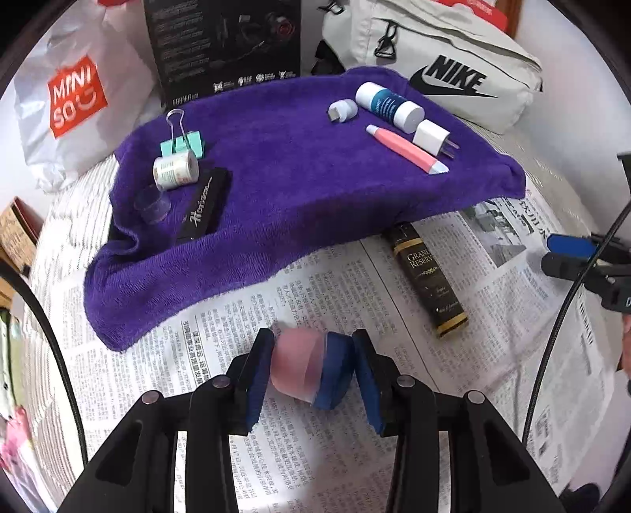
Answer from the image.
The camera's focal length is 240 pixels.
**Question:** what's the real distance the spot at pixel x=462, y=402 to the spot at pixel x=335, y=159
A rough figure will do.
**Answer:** Approximately 188 millimeters

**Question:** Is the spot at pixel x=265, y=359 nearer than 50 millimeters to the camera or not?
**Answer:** No

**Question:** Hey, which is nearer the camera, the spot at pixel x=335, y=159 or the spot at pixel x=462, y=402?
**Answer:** The spot at pixel x=462, y=402

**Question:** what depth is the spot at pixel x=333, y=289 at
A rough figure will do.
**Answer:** Approximately 140 millimeters

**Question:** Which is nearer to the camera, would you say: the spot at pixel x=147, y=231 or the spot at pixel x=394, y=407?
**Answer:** The spot at pixel x=394, y=407

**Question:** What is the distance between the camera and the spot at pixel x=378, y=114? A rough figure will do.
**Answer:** Approximately 217 millimeters

